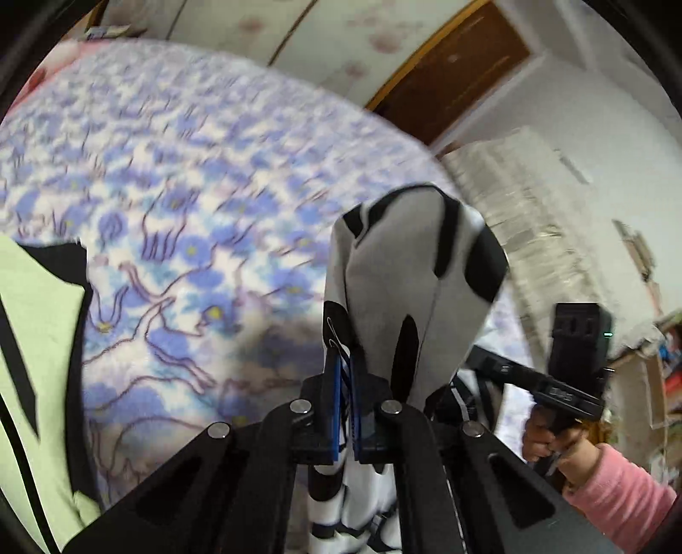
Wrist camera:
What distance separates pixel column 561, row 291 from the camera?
93.3 cm
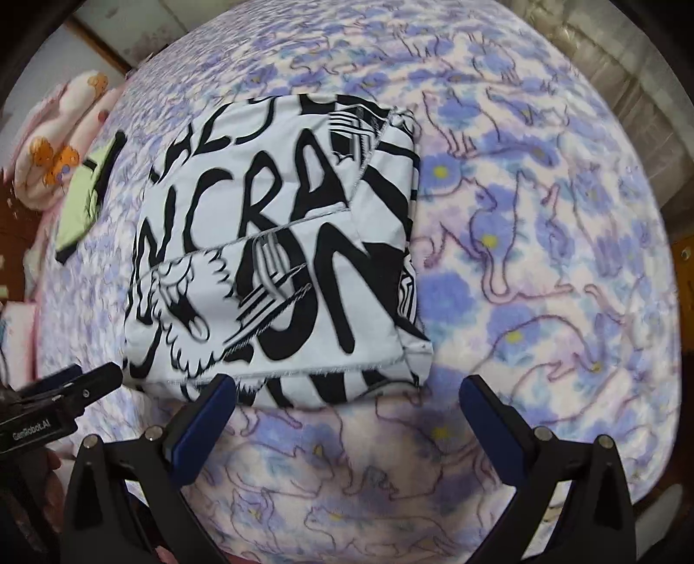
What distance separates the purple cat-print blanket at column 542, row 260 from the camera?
17.9 cm
